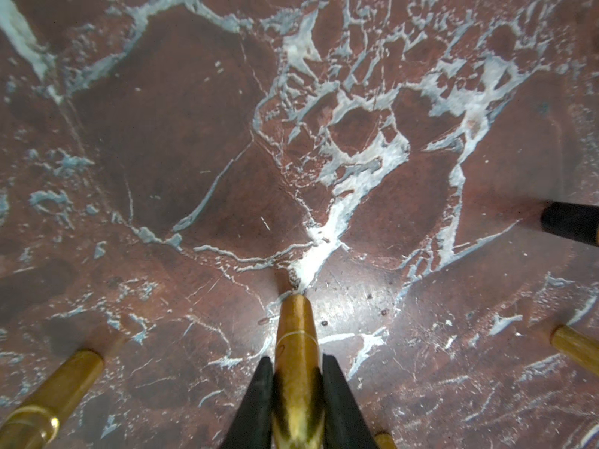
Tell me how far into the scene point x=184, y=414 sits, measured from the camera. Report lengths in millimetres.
About 155 millimetres from the camera.
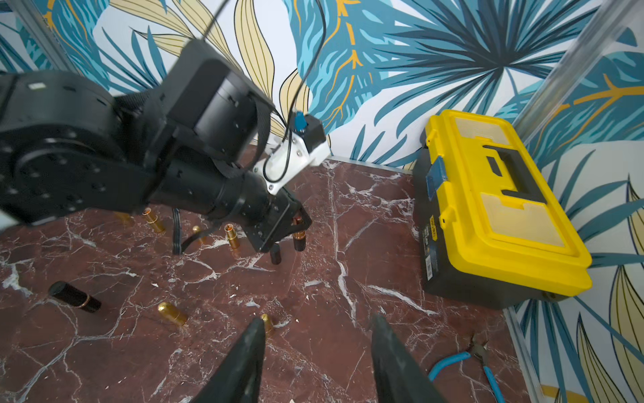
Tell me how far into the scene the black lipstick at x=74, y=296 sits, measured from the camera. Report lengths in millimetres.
About 344 millimetres from the camera.
